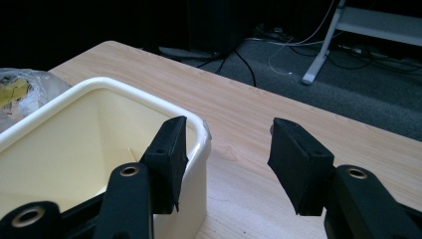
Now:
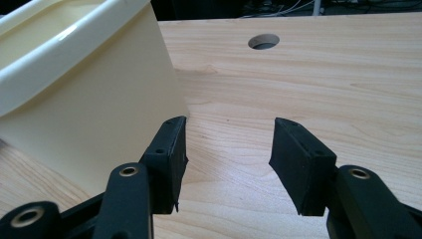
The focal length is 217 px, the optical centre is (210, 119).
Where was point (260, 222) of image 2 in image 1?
out of view
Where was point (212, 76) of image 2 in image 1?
[232, 164]
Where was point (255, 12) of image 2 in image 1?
[264, 37]
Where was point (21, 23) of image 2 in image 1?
[59, 110]
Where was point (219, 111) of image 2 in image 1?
[236, 216]
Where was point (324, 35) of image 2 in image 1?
[344, 144]
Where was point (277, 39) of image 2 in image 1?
hidden
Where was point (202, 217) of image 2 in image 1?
out of view
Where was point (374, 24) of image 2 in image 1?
[391, 146]
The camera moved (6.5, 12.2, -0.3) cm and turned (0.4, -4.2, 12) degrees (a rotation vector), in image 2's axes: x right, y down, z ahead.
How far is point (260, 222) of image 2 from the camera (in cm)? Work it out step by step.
Match in image 1: out of view, so can't triangulate
Estimated depth ~ 17.2 cm
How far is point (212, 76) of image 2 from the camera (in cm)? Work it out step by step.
Match in image 1: (232, 164)
Lens distortion: small
Corrected for the turn = (232, 164) rotated by (-0.4, 4.2, -12) degrees = (257, 159)
Parallax in y = 159 - 76 = 83 px
Pixels from centre = 159 - 119 = 40 px
Depth = (focal length * move down - pixels from centre * move ahead) / parallax = (217 * 12.2 - 40 * (-0.3)) / 83 = (2647.4 - (-12)) / 83 = 2659.4 / 83 = 32.0 cm
